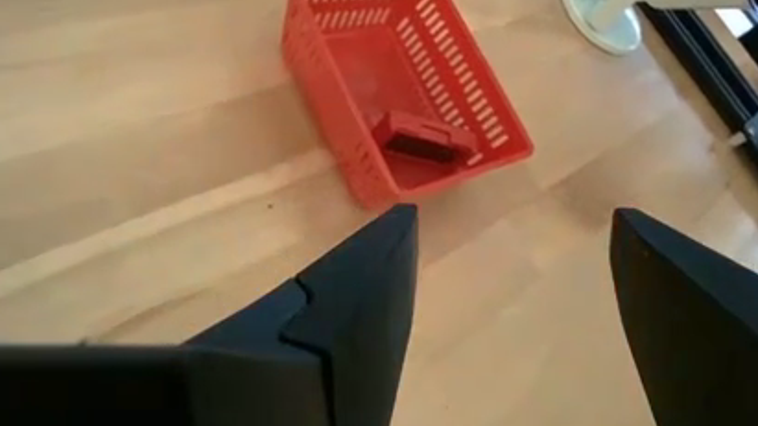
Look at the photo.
**Question:** Please estimate how far the red basket at [401, 78] lies ahead of the gripper tips along its pointing axis. Use a full sentence.
**Answer:** Looking down the gripper's axis, the fingertips are behind the red basket at [401, 78] by 31.3 centimeters.

**Question:** How far does the red basket at [401, 78] sit to either side of the jaws? Use a full sentence.
**Answer:** The TCP must translate sideways to align with the red basket at [401, 78], by 5.1 centimeters to the left.

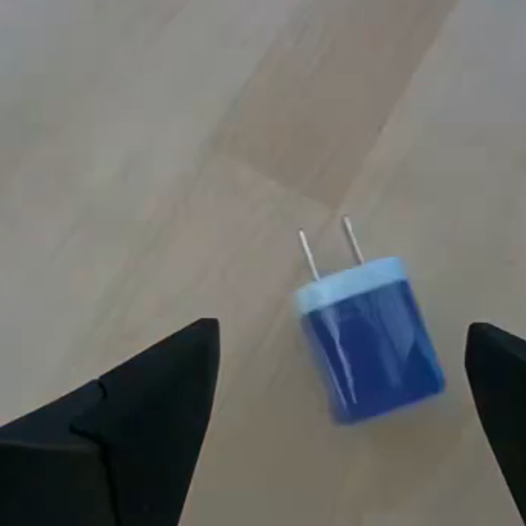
**Question:** Please estimate how far the charger block at [370, 343] lies ahead of the gripper tips along its pointing axis. Use a full sentence.
**Answer:** Looking down the gripper's axis, the fingertips are behind the charger block at [370, 343] by 0.8 centimeters.

**Question:** How far does the charger block at [370, 343] sit to either side of the jaws? Use a full sentence.
**Answer:** The TCP must translate sideways to align with the charger block at [370, 343], by 0.8 centimeters to the right.

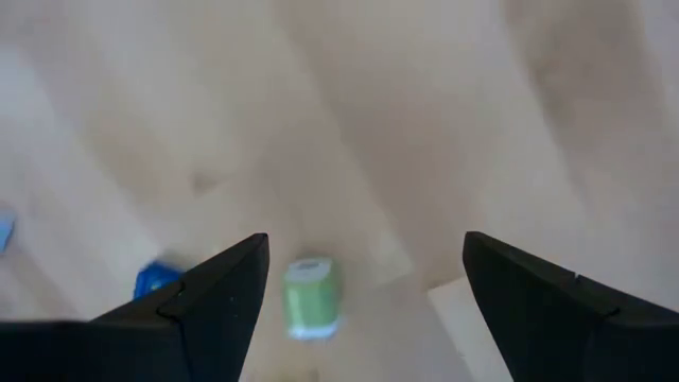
**Question:** Please estimate how far the small green block at [311, 297] lies ahead of the gripper tips along its pointing axis. Use a full sentence.
**Answer:** Looking down the gripper's axis, the fingertips are behind the small green block at [311, 297] by 5.7 centimeters.

**Question:** How far does the small green block at [311, 297] sit to either side of the jaws? Use a full sentence.
**Answer:** The TCP must translate sideways to align with the small green block at [311, 297], by 2.5 centimeters to the left.

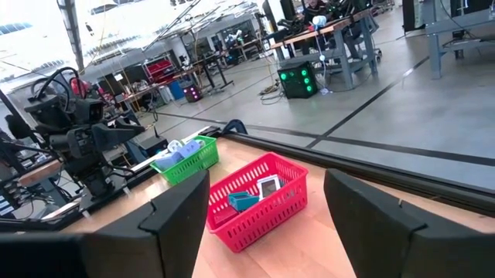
**Question:** Please estimate how far the red basket at [259, 202] lies ahead of the gripper tips along its pointing axis. Use a full sentence.
**Answer:** Looking down the gripper's axis, the fingertips are behind the red basket at [259, 202] by 17.3 centimeters.

